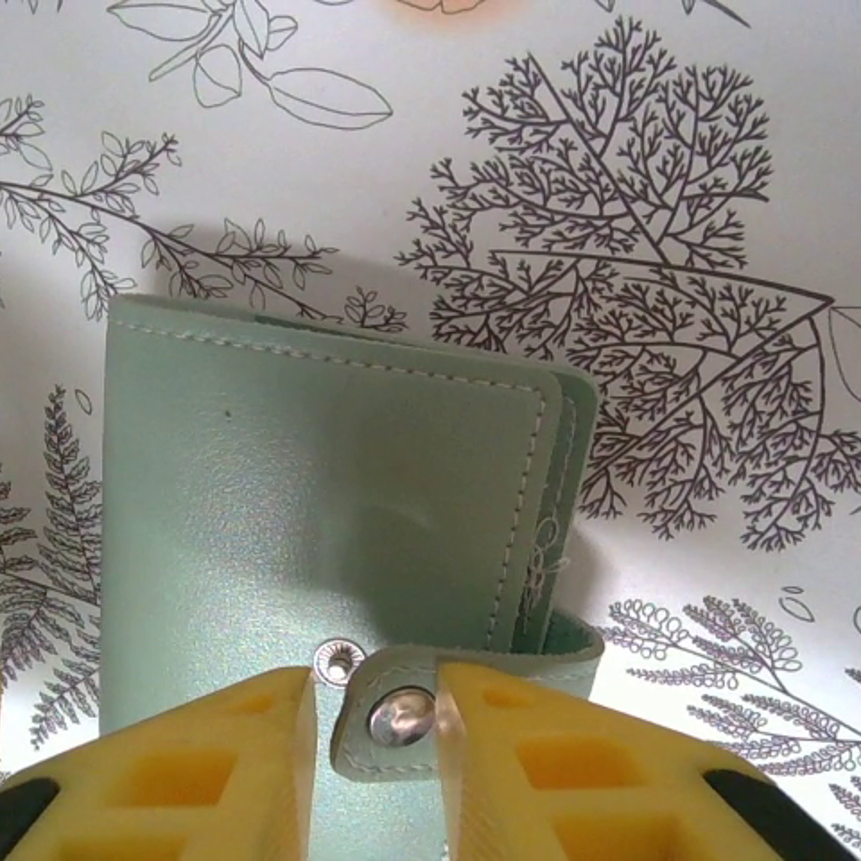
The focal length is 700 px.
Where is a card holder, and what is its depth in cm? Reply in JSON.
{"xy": [320, 485], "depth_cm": 10.4}
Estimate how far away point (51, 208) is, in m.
0.12
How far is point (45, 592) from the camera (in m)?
0.14
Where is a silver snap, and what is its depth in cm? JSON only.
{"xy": [400, 718], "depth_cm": 9.6}
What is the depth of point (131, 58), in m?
0.12
